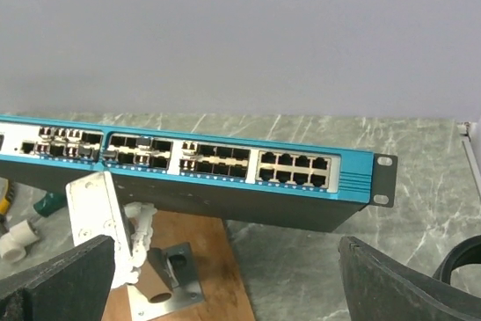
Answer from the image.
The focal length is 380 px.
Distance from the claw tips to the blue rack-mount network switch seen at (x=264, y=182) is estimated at seven inches.
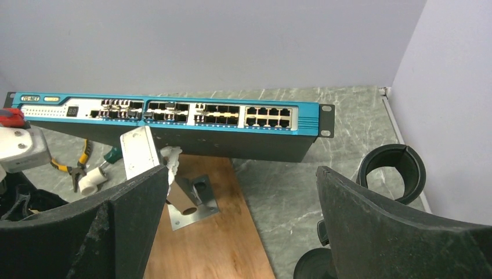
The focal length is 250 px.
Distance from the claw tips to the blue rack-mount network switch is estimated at seven inches.
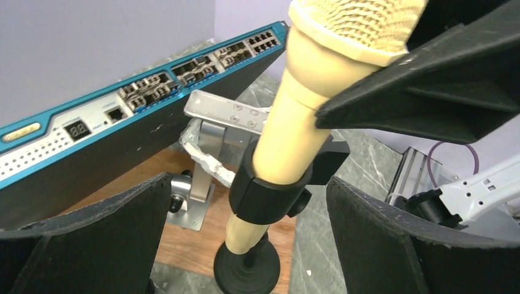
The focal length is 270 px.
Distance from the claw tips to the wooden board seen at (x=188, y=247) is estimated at fourteen inches.
